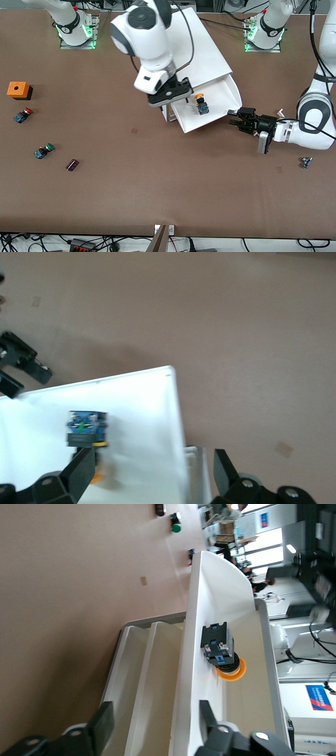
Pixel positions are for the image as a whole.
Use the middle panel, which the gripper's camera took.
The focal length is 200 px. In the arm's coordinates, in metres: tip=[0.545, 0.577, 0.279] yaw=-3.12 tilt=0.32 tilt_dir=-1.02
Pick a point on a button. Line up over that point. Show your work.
Button: pixel (82, 427)
Spot straight below the gripper: (171, 438)
Offset right in the picture: about -0.097 m
Offset up in the picture: about 0.015 m
Picture right, in the arm's axes = (cos(yaw), sin(yaw)) = (cos(-3.12), sin(-3.12)) = (-1.000, -0.022)
Picture up, in the arm's axes = (-sin(yaw), cos(yaw)) = (0.022, -1.000)
Move = offset right * picture right + offset up * picture up = -0.097 * (-1.000, -0.022) + 0.015 * (0.022, -1.000) = (0.097, -0.013) m
Goal = tip + move = (0.545, 0.577) + (0.097, -0.013) = (0.642, 0.564) m
Distance to move = sqrt(0.097^2 + (-0.013)^2) = 0.098 m
Lined up already (within 0.02 m)? 0.098 >= 0.02, so no
